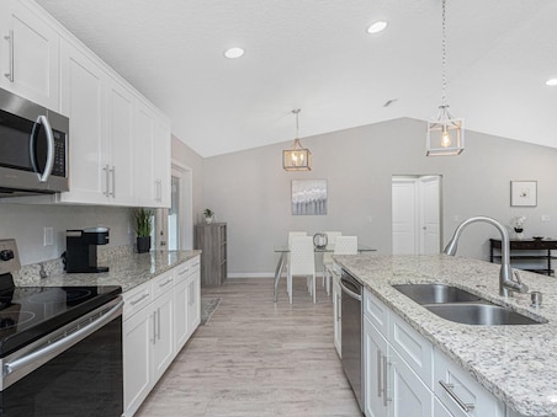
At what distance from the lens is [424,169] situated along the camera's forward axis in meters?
6.61

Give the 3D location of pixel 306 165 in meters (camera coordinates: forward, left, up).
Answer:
(4.70, -0.38, 0.59)

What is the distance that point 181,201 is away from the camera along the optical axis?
18.0 feet

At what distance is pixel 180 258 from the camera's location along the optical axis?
2.96 m

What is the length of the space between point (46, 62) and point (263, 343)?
2.67m

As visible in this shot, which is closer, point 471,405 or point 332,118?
point 471,405

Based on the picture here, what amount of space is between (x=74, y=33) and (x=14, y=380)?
1.98 meters

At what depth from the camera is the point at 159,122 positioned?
10.5 feet

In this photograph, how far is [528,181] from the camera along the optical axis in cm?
660

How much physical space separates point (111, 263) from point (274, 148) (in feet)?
14.3

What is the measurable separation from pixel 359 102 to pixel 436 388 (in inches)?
178

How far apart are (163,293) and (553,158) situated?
25.0 ft

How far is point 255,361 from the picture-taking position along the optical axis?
2830 mm

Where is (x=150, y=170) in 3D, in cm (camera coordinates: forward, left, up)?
(301, 111, 33)

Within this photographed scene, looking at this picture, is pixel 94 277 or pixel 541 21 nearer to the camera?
pixel 94 277

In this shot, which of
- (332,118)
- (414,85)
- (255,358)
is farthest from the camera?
(332,118)

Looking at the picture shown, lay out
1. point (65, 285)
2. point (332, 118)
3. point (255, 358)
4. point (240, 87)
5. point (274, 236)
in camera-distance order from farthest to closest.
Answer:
point (274, 236), point (332, 118), point (240, 87), point (255, 358), point (65, 285)

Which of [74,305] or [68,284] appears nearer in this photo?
[74,305]

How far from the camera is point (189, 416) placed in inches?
82.4

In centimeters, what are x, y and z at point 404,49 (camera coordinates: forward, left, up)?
(342, -126, 159)

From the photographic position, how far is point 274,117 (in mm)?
4912

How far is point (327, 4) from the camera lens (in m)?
2.33

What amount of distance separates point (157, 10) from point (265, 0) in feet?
2.16
